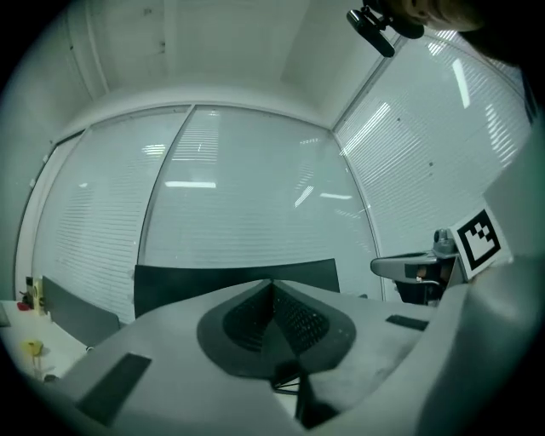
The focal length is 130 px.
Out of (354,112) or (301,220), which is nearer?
(301,220)

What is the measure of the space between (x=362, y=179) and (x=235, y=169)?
2.809 ft

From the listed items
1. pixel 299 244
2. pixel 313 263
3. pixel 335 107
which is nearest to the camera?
pixel 313 263

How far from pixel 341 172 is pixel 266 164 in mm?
550

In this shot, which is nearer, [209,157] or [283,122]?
[209,157]

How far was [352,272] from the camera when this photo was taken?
57.3cm

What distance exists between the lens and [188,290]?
0.225 m

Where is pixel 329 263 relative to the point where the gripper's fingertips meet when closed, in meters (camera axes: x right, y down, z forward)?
(0.199, 0.113, 0.323)

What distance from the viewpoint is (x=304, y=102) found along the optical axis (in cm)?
113.0

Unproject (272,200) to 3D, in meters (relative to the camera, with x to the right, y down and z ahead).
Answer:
(0.003, -0.082, 0.591)

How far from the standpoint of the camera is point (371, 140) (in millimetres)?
689

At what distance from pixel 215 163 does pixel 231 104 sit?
61.8 cm

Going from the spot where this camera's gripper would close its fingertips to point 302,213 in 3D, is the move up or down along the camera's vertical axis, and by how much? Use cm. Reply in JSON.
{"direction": "up", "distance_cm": 7.7}

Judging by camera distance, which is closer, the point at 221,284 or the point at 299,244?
the point at 221,284

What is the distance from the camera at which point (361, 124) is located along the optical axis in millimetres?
741

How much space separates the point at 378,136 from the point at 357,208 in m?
0.525

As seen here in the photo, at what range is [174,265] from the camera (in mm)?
391

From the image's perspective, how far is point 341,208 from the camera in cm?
69.8

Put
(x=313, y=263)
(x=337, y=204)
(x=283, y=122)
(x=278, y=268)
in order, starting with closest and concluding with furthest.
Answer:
(x=278, y=268) < (x=313, y=263) < (x=337, y=204) < (x=283, y=122)

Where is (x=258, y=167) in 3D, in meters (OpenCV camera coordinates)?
(-0.072, -0.263, 0.636)

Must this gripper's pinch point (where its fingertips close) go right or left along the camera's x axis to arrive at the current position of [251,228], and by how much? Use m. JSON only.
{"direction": "left", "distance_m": 0.093}

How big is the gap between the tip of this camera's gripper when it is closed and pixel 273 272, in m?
0.238

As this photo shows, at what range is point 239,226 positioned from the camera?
0.509 m

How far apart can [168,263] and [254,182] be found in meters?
0.498

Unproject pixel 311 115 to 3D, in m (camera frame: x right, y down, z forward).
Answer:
(0.378, -1.002, 1.029)

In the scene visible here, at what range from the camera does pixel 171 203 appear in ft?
1.507

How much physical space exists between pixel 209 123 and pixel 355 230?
44.28 inches
